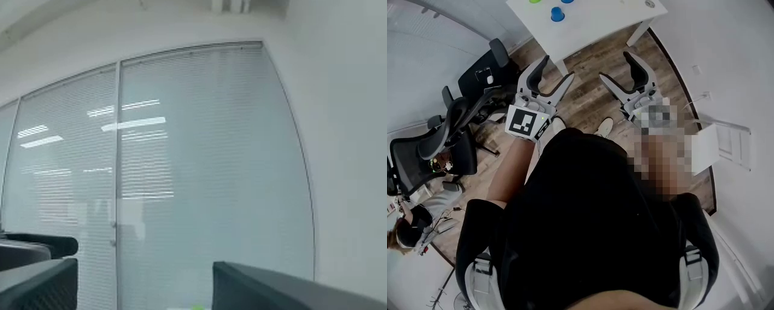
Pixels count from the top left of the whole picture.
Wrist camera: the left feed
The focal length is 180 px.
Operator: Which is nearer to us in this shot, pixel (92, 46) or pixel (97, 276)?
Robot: Pixel (97, 276)
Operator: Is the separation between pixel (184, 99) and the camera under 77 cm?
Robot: No
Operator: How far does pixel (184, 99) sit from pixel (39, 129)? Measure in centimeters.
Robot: 114.5 cm
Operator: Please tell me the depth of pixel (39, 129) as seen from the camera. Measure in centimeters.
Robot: 109.3 cm
